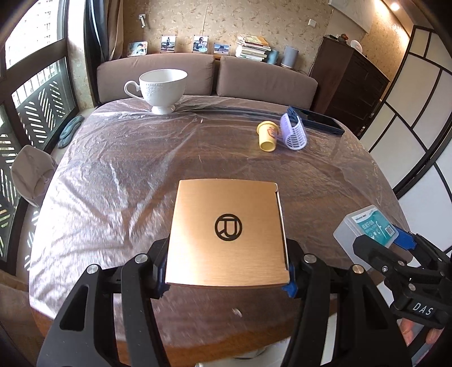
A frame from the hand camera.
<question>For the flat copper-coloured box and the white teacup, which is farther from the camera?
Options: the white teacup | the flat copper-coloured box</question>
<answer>the white teacup</answer>
